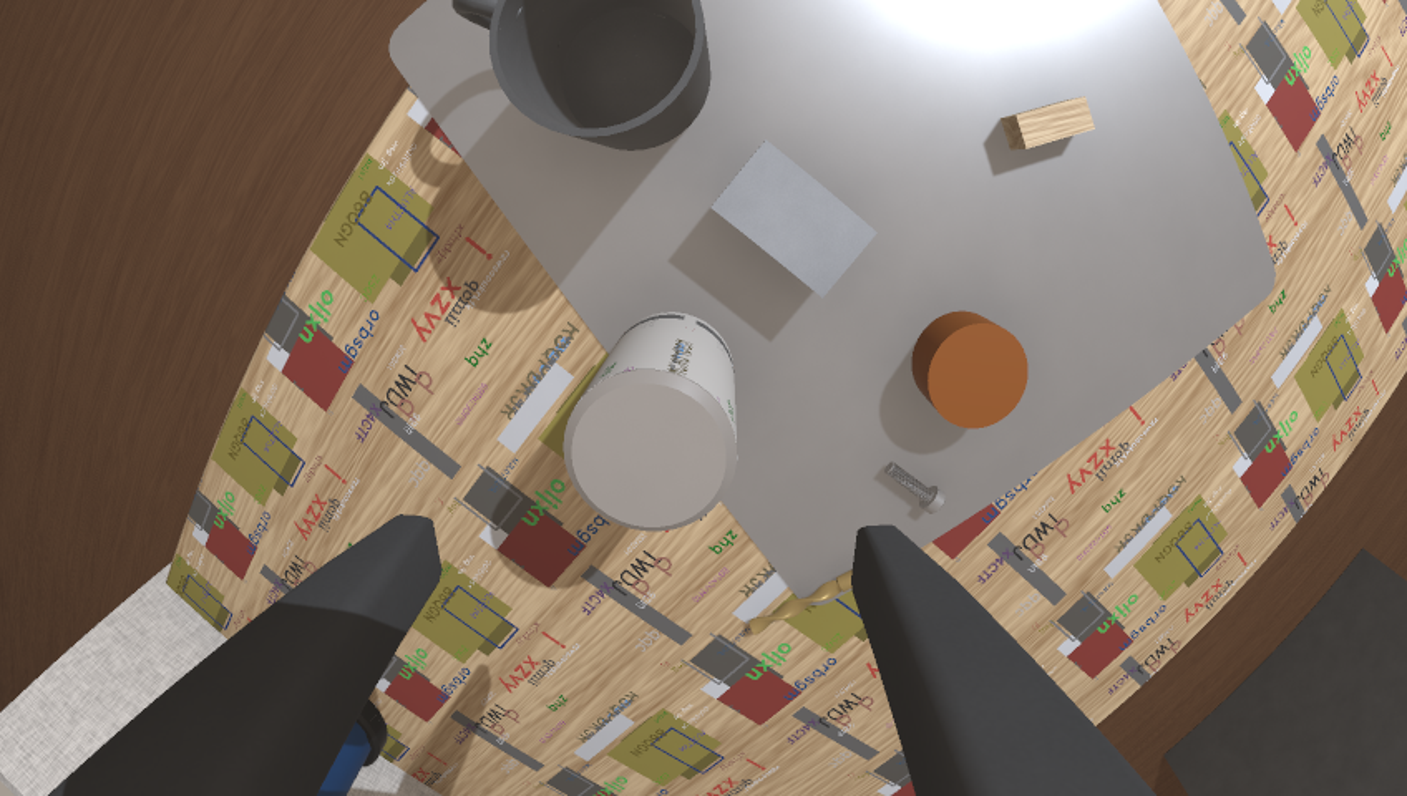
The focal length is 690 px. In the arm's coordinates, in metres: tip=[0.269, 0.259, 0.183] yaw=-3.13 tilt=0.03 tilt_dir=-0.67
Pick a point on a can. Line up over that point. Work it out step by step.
Can: at (656, 427)
Going straight down, the gripper lands at: (700, 290)
Offset right in the picture ≈ -0.012 m
Offset up in the picture ≈ -0.031 m
Picture right, in the arm's axes = (cos(yaw), sin(yaw)) = (cos(-3.13), sin(-3.13)) = (-1.000, -0.012)
Picture up, in the arm's axes = (-sin(yaw), cos(yaw)) = (0.012, -1.000)
Move = offset right · picture right + offset up · picture up = -0.012 · (-1.000, -0.012) + (-0.031) · (0.012, -1.000) = (0.012, 0.031) m
Target = tip + move = (0.269, 0.259) + (0.012, 0.031) = (0.281, 0.290) m
Distance to move = √(0.012² + 0.031²) = 0.033 m
Lined up before moving (within 0.02 m)? 0.033 ≥ 0.02, so no
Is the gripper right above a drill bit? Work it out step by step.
Drill bit: at (802, 604)
Going straight down, the gripper lands at: (700, 290)
Offset right in the picture ≈ 0.063 m
Offset up in the picture ≈ -0.187 m
Picture right, in the arm's axes = (cos(yaw), sin(yaw)) = (cos(-3.13), sin(-3.13)) = (-1.000, -0.012)
Picture up, in the arm's axes = (-sin(yaw), cos(yaw)) = (0.012, -1.000)
Move = offset right · picture right + offset up · picture up = 0.063 · (-1.000, -0.012) + (-0.187) · (0.012, -1.000) = (-0.065, 0.186) m
Target = tip + move = (0.269, 0.259) + (-0.065, 0.186) = (0.204, 0.445) m
Distance to move = √((-0.065)² + 0.186²) = 0.197 m
Lined up (within 0.02 m)? 0.197 ≥ 0.02, so no
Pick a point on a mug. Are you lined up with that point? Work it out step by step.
Mug: at (599, 65)
Going straight down, the gripper lands at: (700, 290)
Offset right in the picture ≈ -0.052 m
Offset up in the picture ≈ 0.118 m
Picture right, in the arm's axes = (cos(yaw), sin(yaw)) = (cos(-3.13), sin(-3.13)) = (-1.000, -0.012)
Picture up, in the arm's axes = (-sin(yaw), cos(yaw)) = (0.012, -1.000)
Move = offset right · picture right + offset up · picture up = -0.052 · (-1.000, -0.012) + 0.118 · (0.012, -1.000) = (0.053, -0.117) m
Target = tip + move = (0.269, 0.259) + (0.053, -0.117) = (0.322, 0.142) m
Distance to move = √(0.053² + (-0.117)²) = 0.128 m
Lined up (within 0.02 m)? 0.128 ≥ 0.02, so no
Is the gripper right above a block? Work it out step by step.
Block: at (793, 218)
Going straight down, the gripper lands at: (700, 290)
Offset right in the picture ≈ 0.043 m
Offset up in the picture ≈ 0.040 m
Picture right, in the arm's axes = (cos(yaw), sin(yaw)) = (cos(-3.13), sin(-3.13)) = (-1.000, -0.012)
Picture up, in the arm's axes = (-sin(yaw), cos(yaw)) = (0.012, -1.000)
Move = offset right · picture right + offset up · picture up = 0.043 · (-1.000, -0.012) + 0.040 · (0.012, -1.000) = (-0.043, -0.041) m
Target = tip + move = (0.269, 0.259) + (-0.043, -0.041) = (0.226, 0.218) m
Distance to move = √((-0.043)² + (-0.041)²) = 0.059 m
Lined up (within 0.02 m)? 0.059 ≥ 0.02, so no
